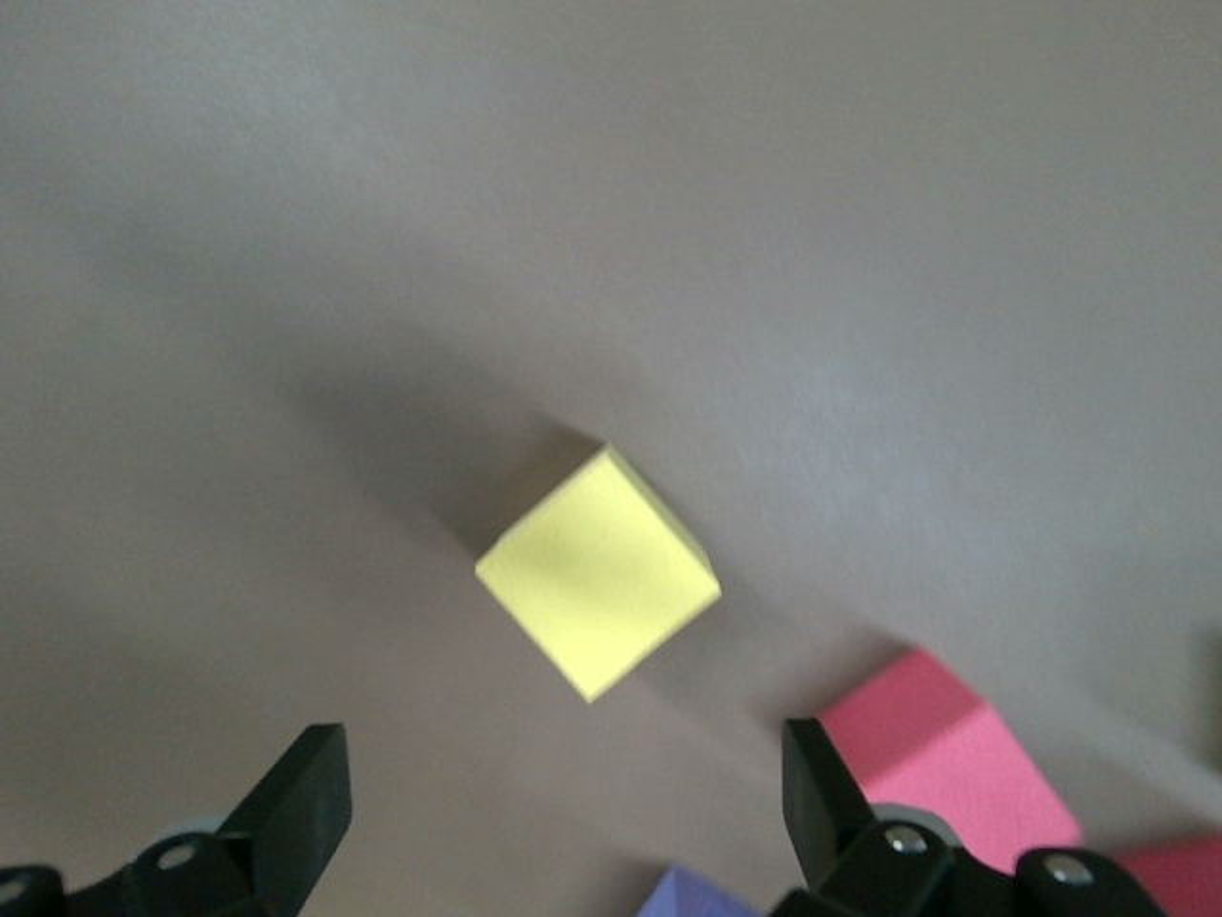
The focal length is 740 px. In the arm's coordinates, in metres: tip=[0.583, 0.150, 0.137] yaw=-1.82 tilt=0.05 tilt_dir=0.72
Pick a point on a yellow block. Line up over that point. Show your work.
Yellow block: at (600, 574)
Spot straight below the gripper: (589, 625)
Error right in the picture ≈ 0.004 m
Error up in the picture ≈ 0.017 m
Picture right, in the arm's axes = (cos(yaw), sin(yaw)) = (cos(-1.82), sin(-1.82)) = (-0.247, -0.969)
Picture up, in the arm's axes = (-sin(yaw), cos(yaw)) = (0.969, -0.247)
Move = error right × picture right + error up × picture up = 0.004 × (-0.247, -0.969) + 0.017 × (0.969, -0.247) = (0.015, -0.008) m
New position = tip + move = (0.583, 0.150) + (0.015, -0.008) = (0.598, 0.142) m
Length of the move = √(0.015² + (-0.008)²) = 0.017 m
Already lined up (within 0.02 m)? 0.017 < 0.02, so yes
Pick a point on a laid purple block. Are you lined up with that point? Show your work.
Laid purple block: at (680, 887)
Spot straight below the gripper: (589, 625)
Error right in the picture ≈ 0.032 m
Error up in the picture ≈ -0.129 m
Picture right, in the arm's axes = (cos(yaw), sin(yaw)) = (cos(-1.82), sin(-1.82)) = (-0.247, -0.969)
Picture up, in the arm's axes = (-sin(yaw), cos(yaw)) = (0.969, -0.247)
Move = error right × picture right + error up × picture up = 0.032 × (-0.247, -0.969) + (-0.129) × (0.969, -0.247) = (-0.133, 0.001) m
New position = tip + move = (0.583, 0.150) + (-0.133, 0.001) = (0.450, 0.151) m
Length of the move = √((-0.133)² + 0.001²) = 0.133 m
Lined up (within 0.02 m)? 0.133 ≥ 0.02, so no
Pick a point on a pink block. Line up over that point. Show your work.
Pink block: at (923, 744)
Spot straight below the gripper: (589, 625)
Error right in the picture ≈ 0.114 m
Error up in the picture ≈ -0.047 m
Picture right, in the arm's axes = (cos(yaw), sin(yaw)) = (cos(-1.82), sin(-1.82)) = (-0.247, -0.969)
Picture up, in the arm's axes = (-sin(yaw), cos(yaw)) = (0.969, -0.247)
Move = error right × picture right + error up × picture up = 0.114 × (-0.247, -0.969) + (-0.047) × (0.969, -0.247) = (-0.074, -0.099) m
New position = tip + move = (0.583, 0.150) + (-0.074, -0.099) = (0.509, 0.051) m
Length of the move = √((-0.074)² + (-0.099)²) = 0.124 m
Already lined up (within 0.02 m)? 0.124 ≥ 0.02, so no
